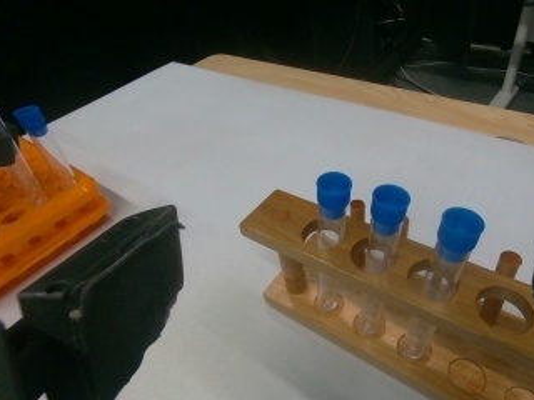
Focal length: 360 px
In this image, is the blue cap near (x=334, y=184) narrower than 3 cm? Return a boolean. true
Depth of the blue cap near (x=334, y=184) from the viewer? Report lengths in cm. It's about 16.6 cm away.
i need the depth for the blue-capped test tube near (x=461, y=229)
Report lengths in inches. It's 5.5 in away.
